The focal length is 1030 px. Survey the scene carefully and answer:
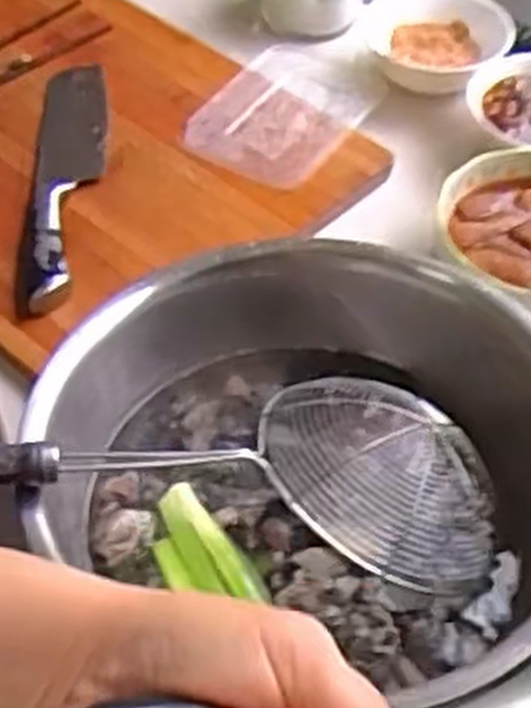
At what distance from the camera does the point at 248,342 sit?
25.53 inches

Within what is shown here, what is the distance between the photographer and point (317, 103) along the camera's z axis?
903mm

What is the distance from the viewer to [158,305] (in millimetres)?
613

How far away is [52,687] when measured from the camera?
0.920ft

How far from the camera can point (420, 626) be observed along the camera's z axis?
1.724 feet

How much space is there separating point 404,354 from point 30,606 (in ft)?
1.269

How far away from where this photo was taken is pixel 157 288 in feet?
1.929

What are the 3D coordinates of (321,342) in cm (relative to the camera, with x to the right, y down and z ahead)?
(3.5, -0.7, 64.9)

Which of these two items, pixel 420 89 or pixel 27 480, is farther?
pixel 420 89

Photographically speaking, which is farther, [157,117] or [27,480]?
[157,117]

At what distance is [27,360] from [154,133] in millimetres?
249

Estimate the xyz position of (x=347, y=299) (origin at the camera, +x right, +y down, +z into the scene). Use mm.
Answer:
(50, -33, 628)

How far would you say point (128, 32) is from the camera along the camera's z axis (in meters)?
0.948

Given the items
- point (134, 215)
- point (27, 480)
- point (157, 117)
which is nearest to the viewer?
point (27, 480)

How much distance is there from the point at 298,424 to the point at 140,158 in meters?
0.325

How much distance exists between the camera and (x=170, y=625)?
0.275 metres

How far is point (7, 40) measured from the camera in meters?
0.932

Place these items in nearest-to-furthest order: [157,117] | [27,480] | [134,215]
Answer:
[27,480] → [134,215] → [157,117]

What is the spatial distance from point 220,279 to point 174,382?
0.070 meters

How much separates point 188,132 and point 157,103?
0.056 meters

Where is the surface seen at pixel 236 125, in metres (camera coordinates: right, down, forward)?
(-0.024, -0.188, 0.851)

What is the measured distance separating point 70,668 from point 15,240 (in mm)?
510
